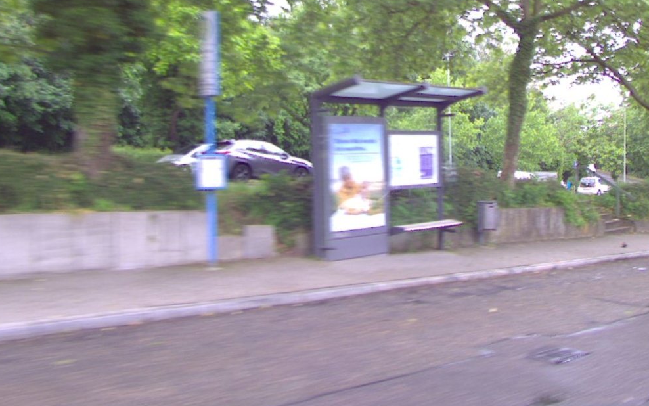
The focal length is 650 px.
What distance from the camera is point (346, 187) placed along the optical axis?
35.5 ft

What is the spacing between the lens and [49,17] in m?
9.03

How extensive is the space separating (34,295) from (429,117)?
186ft

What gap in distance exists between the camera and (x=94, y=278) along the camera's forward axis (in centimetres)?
833

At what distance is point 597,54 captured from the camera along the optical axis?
20696 millimetres

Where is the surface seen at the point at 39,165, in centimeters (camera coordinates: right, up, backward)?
(-374, 49, -883)

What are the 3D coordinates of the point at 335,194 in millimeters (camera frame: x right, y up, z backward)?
(195, 131, -10697)

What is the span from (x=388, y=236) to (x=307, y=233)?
58.6 inches

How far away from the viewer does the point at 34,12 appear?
8956 mm

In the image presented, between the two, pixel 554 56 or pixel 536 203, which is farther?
pixel 554 56

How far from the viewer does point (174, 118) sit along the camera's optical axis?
27.5 m

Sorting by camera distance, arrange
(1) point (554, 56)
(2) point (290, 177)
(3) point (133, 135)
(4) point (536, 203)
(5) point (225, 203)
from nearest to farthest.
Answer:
(5) point (225, 203)
(2) point (290, 177)
(4) point (536, 203)
(1) point (554, 56)
(3) point (133, 135)

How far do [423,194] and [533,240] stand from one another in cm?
288

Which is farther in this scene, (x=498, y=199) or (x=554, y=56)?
(x=554, y=56)

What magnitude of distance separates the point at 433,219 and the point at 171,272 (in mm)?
5859

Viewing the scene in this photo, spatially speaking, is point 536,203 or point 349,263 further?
point 536,203

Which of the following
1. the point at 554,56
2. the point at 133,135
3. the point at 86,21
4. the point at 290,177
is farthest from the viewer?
the point at 133,135

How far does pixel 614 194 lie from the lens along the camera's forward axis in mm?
18953

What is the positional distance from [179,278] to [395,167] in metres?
4.71

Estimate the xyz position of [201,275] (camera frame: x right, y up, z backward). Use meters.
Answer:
(-1.62, -0.92, -8.81)

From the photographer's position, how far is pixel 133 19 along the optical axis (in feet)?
29.0

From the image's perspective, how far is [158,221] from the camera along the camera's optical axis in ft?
30.7

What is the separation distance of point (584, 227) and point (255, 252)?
9542 mm
